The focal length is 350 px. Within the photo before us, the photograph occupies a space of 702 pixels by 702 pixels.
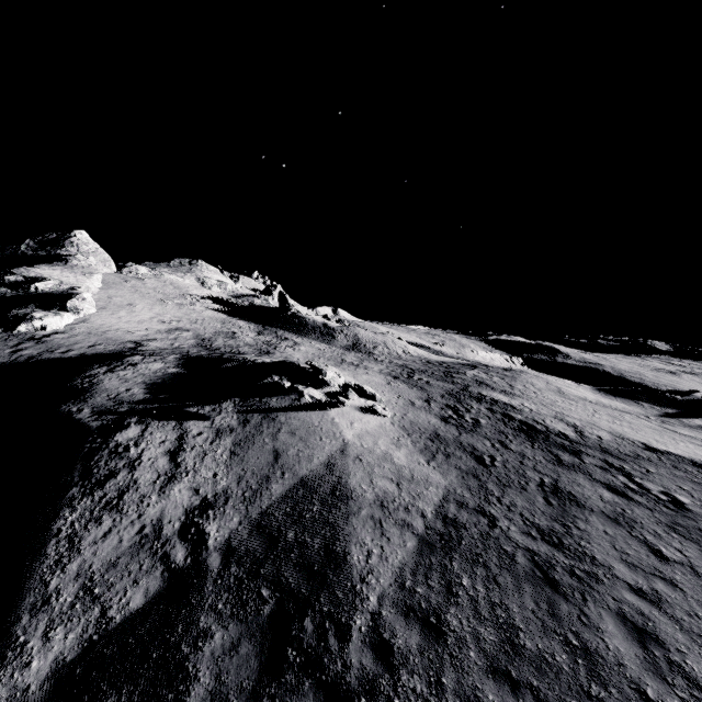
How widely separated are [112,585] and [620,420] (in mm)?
27039

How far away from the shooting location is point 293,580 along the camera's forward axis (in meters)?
7.63

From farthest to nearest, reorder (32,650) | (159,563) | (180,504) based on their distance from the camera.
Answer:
(180,504), (159,563), (32,650)

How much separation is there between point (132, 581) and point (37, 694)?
6.43 ft

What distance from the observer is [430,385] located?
24500 millimetres

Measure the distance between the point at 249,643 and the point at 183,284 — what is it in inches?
2382

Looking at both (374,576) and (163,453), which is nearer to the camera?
(374,576)

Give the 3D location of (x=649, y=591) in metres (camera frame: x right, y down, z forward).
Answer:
(6.59, 5.31, 7.74)

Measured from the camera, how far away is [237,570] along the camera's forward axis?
309 inches

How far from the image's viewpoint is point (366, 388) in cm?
1939

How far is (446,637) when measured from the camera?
6.51 meters

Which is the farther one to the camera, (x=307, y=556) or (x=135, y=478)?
(x=135, y=478)

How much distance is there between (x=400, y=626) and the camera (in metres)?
6.71

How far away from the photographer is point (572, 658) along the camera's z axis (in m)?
6.14

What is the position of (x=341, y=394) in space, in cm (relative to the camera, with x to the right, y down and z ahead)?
(-48, 222, 1798)

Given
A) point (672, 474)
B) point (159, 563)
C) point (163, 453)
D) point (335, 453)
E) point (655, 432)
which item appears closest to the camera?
point (159, 563)

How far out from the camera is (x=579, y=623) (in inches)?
267

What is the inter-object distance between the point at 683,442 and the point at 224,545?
2430cm

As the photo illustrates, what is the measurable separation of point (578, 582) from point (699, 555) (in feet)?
13.6

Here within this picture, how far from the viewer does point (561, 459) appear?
1425 cm

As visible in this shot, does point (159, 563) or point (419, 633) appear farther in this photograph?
point (159, 563)

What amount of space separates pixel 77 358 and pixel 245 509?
19737mm

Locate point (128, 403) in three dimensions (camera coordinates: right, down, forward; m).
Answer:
(-8.65, 2.03, 13.66)
